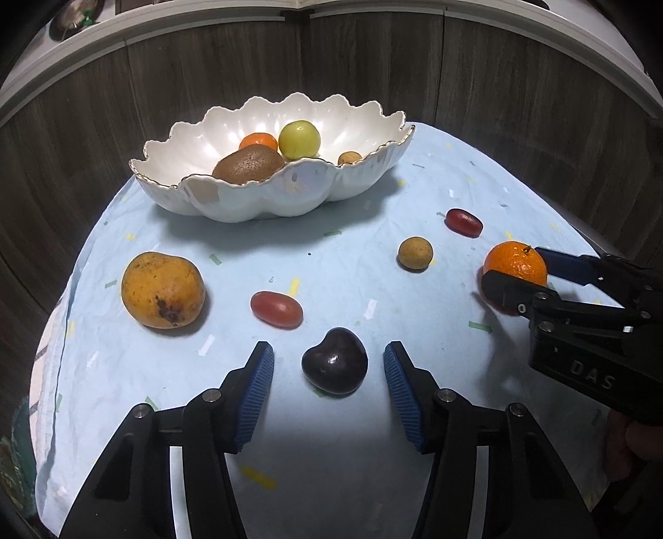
Input: What does the dark plum measure across? [meters]
Output: 0.028
Input: Can you see whether the dark plum or the brown round fruit is farther from the camera?
Output: brown round fruit
Input: What distance separates the kiwi from the camera? [meters]
Output: 0.169
Input: Work out which of the white scalloped bowl and the mango is closer to the camera.
Output: mango
